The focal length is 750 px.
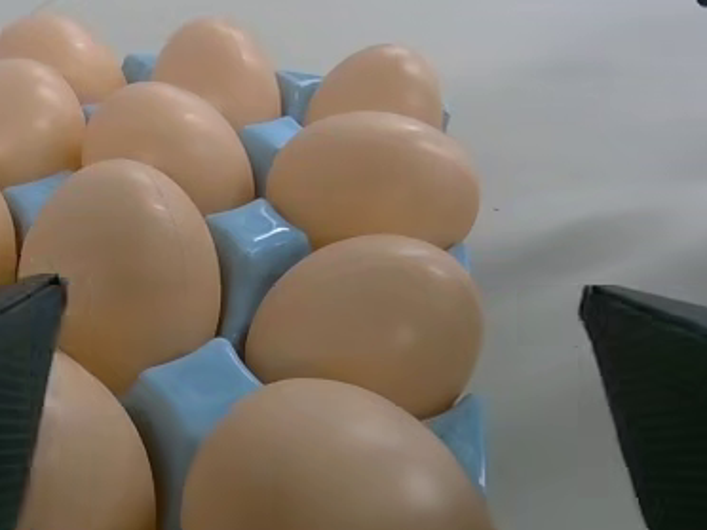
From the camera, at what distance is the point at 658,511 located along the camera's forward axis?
0.087 metres

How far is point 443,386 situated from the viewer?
14.6cm

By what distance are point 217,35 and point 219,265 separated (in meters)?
0.096

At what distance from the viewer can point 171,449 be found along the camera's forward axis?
11.7cm

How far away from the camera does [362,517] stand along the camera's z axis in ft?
0.303

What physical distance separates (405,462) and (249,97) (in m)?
0.144

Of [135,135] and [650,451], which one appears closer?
[650,451]

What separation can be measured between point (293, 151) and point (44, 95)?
6.6 cm

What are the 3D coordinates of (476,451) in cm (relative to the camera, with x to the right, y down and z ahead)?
(2.2, 3.5, 14.2)

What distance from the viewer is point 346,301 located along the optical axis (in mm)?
145

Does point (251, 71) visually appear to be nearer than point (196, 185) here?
No

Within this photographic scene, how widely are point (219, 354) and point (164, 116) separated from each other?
0.227ft

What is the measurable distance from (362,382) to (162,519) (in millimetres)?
45

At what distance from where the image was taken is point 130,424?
0.116 m

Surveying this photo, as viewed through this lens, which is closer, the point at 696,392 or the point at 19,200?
the point at 696,392

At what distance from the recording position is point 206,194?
173 mm

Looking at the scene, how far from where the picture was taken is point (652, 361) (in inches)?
3.48

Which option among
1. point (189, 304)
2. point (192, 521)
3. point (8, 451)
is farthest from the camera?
point (189, 304)

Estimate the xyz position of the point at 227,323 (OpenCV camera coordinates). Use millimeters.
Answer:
(-27, 13, 158)

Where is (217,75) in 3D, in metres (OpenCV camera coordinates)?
(-0.040, -0.056, 0.216)

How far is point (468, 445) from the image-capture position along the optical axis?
140 millimetres

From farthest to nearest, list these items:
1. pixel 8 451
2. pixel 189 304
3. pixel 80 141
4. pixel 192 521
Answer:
pixel 80 141, pixel 189 304, pixel 192 521, pixel 8 451

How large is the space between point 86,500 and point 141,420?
0.071 feet
